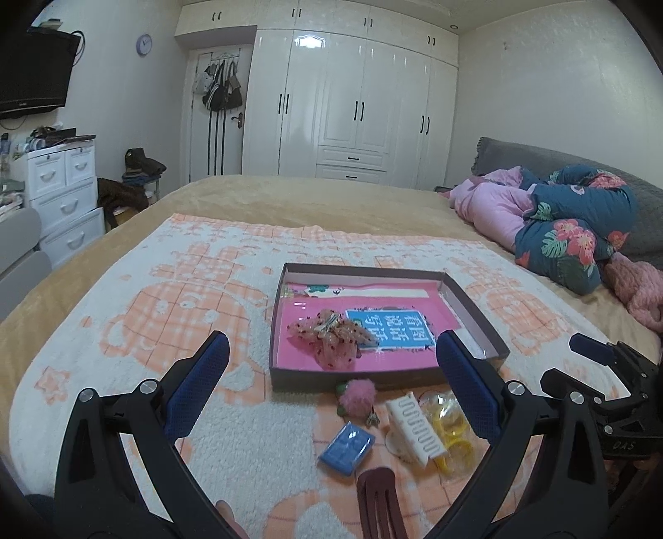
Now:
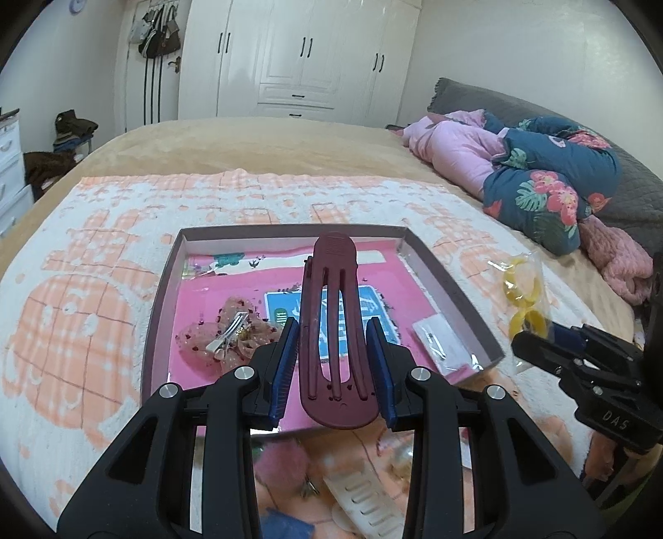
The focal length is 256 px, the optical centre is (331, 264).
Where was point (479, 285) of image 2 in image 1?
[500, 315]
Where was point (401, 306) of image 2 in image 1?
[438, 324]
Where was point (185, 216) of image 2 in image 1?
[278, 256]
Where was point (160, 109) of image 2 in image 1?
[224, 160]
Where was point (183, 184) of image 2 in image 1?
[271, 233]
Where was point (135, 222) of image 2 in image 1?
[237, 255]
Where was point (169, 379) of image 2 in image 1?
[279, 353]
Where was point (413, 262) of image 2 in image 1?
[449, 298]
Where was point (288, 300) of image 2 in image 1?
[361, 315]
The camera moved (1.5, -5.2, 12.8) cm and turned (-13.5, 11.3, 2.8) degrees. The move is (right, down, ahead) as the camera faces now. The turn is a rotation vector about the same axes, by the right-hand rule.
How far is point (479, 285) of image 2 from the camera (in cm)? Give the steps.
Same point in image 1: (500, 315)
Lens distortion: too large to triangulate
Depth ≈ 33.4 cm
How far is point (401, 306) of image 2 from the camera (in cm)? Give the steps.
Same point in image 1: (438, 324)
Lens distortion: too large to triangulate
Depth ≈ 27.8 cm
